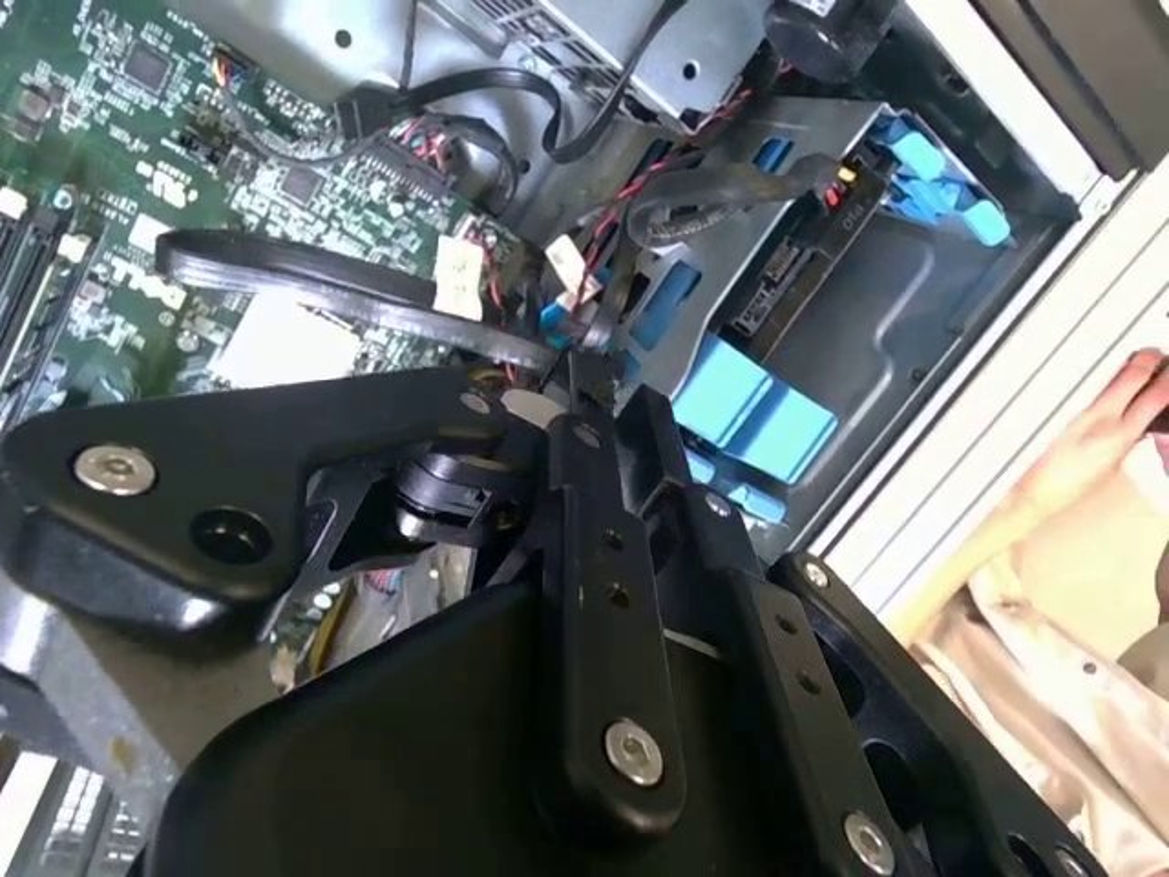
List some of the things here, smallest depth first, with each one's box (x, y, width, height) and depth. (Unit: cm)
1. black cable: [155, 230, 402, 143]; 14.4 cm
2. blue plastic latch: [875, 119, 73, 62]; 18.6 cm
3. blue plastic latch: [961, 199, 51, 48]; 19.8 cm
4. blue plastic latch: [674, 336, 97, 112]; 20.6 cm
5. blue plastic latch: [685, 449, 31, 35]; 21.0 cm
6. black cable: [579, 228, 60, 123]; 21.8 cm
7. blue plastic latch: [725, 380, 112, 104]; 22.0 cm
8. blue plastic latch: [729, 484, 58, 40]; 22.3 cm
9. blue plastic latch: [893, 175, 71, 50]; 22.4 cm
10. black cable: [336, 0, 353, 164]; 24.8 cm
11. green circuit board: [0, 0, 515, 415]; 25.0 cm
12. black cable: [219, 88, 154, 80]; 26.3 cm
13. black cable: [422, 113, 99, 103]; 27.4 cm

